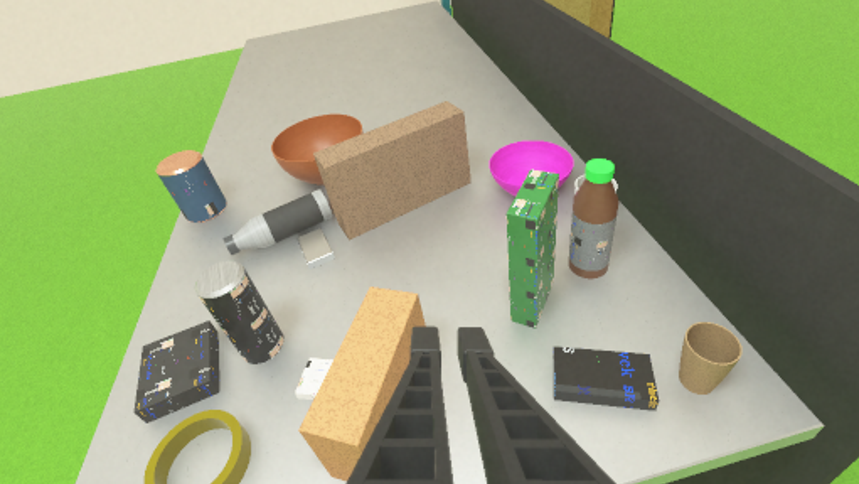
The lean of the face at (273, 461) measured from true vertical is 90°.
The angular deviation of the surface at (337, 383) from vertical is 90°.
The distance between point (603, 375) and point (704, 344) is 10.6 cm.
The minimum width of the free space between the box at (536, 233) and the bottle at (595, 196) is 3.1 cm.
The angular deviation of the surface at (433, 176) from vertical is 0°.
